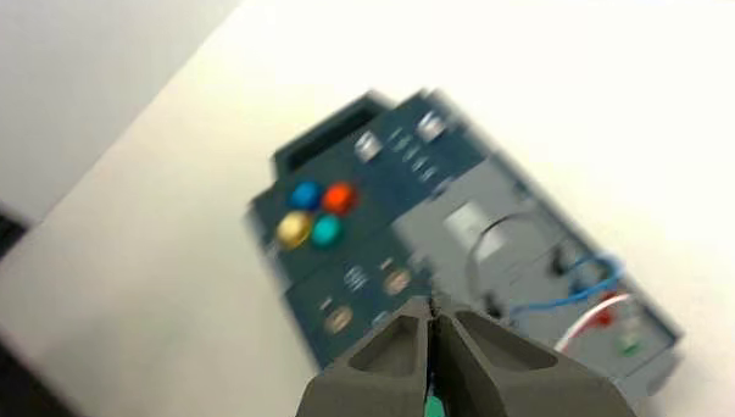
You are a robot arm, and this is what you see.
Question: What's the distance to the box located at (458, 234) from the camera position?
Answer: 0.412 meters

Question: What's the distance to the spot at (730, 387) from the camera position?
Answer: 0.367 meters

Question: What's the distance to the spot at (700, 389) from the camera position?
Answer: 0.371 meters

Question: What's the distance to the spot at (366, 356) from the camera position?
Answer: 0.094 meters

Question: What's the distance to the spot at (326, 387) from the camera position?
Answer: 0.081 meters

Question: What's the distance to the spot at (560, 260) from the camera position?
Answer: 0.376 meters

